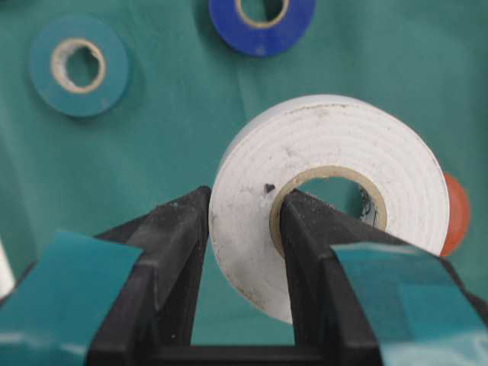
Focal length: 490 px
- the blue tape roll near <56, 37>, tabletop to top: 15mm
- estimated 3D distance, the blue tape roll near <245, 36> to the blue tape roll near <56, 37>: 138mm
